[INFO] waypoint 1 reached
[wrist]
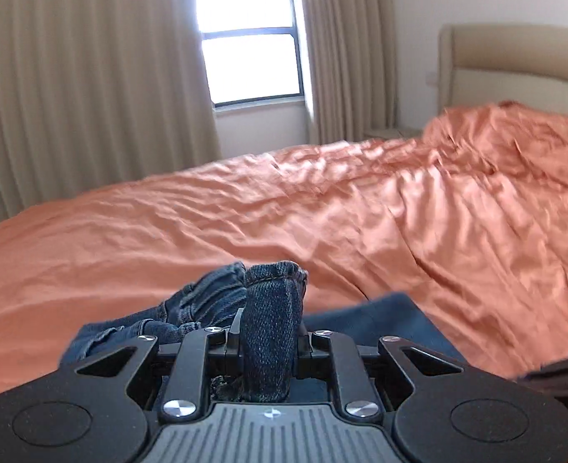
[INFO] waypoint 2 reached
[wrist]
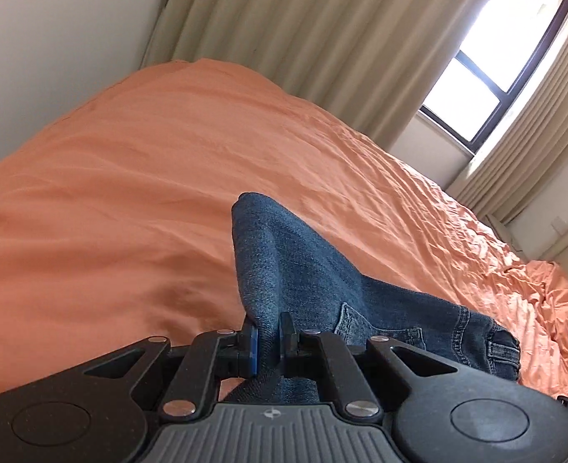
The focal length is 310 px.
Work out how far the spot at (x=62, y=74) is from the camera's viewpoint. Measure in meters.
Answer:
0.77 m
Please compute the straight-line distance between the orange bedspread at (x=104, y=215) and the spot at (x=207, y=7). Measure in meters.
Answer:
1.45 m
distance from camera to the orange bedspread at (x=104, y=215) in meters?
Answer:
0.30 m
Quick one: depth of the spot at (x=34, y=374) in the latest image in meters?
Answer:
0.16 m
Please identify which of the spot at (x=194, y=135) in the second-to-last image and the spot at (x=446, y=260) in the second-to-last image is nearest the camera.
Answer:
The spot at (x=446, y=260) in the second-to-last image
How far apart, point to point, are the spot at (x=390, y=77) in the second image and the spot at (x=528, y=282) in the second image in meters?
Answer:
1.17 m
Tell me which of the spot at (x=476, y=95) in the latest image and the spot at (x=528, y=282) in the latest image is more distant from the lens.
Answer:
The spot at (x=476, y=95) in the latest image
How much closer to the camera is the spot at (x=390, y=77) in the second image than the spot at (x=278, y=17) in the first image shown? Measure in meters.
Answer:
0.27 m
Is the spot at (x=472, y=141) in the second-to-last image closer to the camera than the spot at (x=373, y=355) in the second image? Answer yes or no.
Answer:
No
